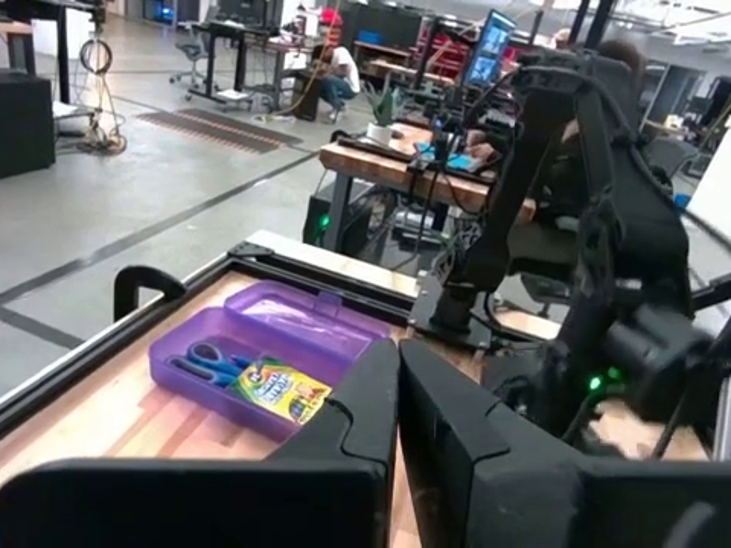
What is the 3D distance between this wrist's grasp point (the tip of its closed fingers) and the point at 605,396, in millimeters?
378

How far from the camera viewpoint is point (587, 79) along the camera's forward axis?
1.695 feet

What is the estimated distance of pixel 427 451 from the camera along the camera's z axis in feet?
0.254

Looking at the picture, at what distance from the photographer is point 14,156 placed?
120.51 inches

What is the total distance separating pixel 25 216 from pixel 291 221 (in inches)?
59.83

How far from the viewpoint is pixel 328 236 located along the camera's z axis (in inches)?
81.49

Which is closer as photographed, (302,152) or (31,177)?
(31,177)

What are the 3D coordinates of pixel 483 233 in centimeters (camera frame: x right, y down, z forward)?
(15.8, -5.4, 66.6)

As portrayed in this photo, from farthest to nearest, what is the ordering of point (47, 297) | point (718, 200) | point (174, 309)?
point (718, 200) > point (47, 297) > point (174, 309)

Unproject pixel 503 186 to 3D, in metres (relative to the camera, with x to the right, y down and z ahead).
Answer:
(0.173, -0.110, 0.622)

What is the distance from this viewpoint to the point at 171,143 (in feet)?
14.205

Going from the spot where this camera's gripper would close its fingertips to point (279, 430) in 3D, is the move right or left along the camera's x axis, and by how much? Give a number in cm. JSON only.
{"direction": "left", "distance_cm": 9.7}

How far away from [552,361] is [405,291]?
422 millimetres

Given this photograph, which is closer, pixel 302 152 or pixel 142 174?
pixel 142 174

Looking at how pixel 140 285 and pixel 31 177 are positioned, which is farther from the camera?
pixel 31 177

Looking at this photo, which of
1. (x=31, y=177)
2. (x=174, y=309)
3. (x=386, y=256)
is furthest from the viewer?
(x=31, y=177)

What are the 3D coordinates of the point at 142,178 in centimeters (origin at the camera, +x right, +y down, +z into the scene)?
(-159.0, -67.8, 348.4)

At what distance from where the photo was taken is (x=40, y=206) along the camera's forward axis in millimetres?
2796

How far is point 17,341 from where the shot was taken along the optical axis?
5.881 feet

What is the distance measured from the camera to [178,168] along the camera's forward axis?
12.534ft

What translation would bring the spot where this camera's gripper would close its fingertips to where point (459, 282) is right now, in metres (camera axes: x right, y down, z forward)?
(0.127, -0.008, 0.610)

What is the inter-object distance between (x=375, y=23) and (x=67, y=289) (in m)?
3.875

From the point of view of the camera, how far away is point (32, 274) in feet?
7.174

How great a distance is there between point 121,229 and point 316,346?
252.9cm

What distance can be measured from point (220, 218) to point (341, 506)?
326.5 centimetres

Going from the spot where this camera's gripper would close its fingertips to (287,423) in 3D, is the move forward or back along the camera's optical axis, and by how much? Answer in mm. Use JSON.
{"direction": "forward", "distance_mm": 390}

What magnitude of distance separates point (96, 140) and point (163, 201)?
113.3cm
